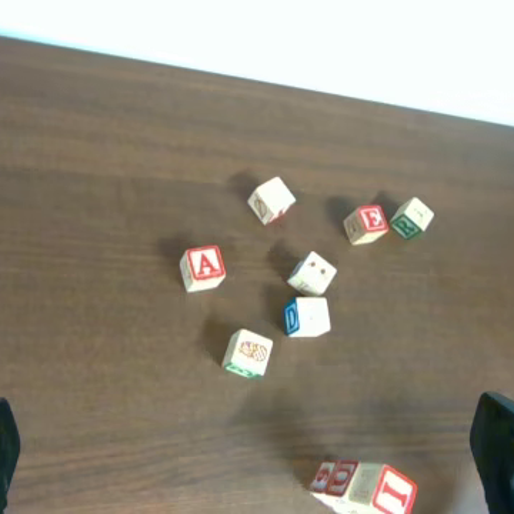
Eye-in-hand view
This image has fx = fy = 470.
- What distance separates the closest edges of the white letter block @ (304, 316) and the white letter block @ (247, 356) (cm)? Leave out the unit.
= 3.0
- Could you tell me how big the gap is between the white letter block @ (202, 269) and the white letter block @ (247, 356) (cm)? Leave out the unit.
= 4.6
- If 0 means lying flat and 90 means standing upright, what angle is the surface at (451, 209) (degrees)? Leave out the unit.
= 0
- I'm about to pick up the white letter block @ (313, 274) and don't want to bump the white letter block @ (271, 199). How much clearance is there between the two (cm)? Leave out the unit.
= 4.9
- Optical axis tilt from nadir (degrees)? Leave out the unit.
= 30
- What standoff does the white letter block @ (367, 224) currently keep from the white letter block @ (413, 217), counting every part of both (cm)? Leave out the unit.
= 2.9
